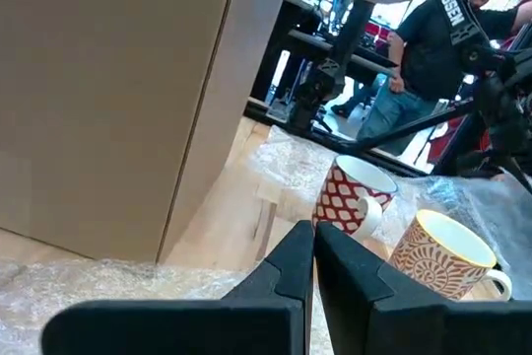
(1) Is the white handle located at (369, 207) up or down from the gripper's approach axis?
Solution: Down.
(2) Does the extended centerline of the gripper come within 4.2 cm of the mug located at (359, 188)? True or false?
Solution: False.
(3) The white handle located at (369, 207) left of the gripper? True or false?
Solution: False.
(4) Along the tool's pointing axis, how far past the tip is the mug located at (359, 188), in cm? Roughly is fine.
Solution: 23 cm.
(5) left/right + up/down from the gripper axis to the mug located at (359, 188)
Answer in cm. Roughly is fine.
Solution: Right: 7 cm and down: 7 cm.
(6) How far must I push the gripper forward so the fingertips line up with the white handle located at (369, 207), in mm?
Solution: 218 mm.
